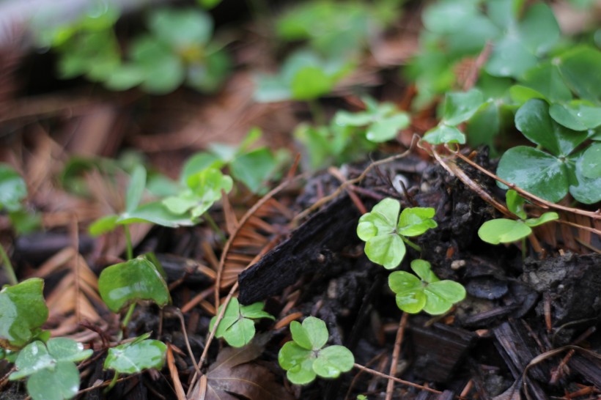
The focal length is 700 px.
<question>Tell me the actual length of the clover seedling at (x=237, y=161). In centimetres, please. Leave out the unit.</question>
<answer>3.5</answer>
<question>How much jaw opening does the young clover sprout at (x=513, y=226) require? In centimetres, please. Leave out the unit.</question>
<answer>2.3</answer>
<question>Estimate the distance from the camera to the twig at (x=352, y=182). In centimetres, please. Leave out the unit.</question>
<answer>22.9</answer>
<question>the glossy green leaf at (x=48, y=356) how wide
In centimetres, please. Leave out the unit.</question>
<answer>2.2</answer>
